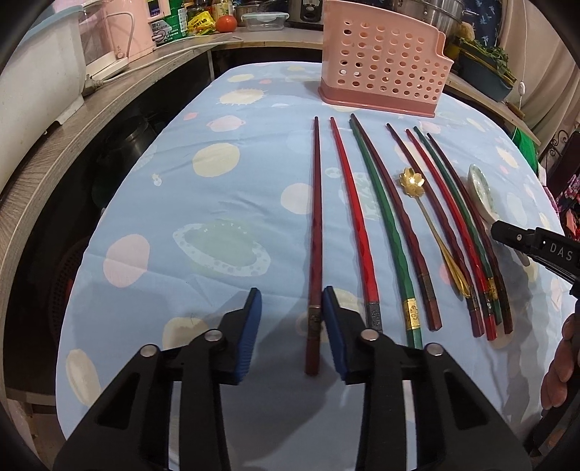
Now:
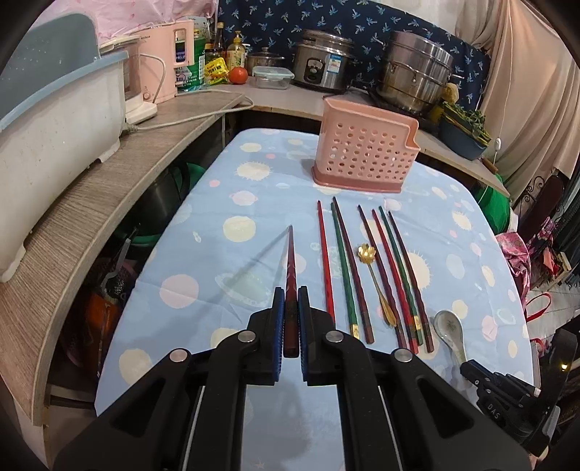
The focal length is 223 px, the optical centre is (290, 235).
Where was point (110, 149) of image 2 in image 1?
[70, 108]
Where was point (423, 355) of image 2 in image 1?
[501, 339]
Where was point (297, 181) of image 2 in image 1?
[300, 101]
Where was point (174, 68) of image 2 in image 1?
[148, 22]
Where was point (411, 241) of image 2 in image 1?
[464, 171]
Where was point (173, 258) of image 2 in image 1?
[125, 214]
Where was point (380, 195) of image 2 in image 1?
[411, 117]
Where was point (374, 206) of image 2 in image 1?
[407, 126]
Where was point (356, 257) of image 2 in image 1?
[397, 187]
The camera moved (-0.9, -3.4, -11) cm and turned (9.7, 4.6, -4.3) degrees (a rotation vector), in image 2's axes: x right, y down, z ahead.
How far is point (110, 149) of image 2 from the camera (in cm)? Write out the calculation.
Same point in image 1: (70, 108)
Lens distortion: too large to triangulate
Estimated depth: about 27.6 cm
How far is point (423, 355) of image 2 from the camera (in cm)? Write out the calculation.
Same point in image 1: (501, 339)
Lens distortion: too large to triangulate
Estimated depth: about 20.9 cm
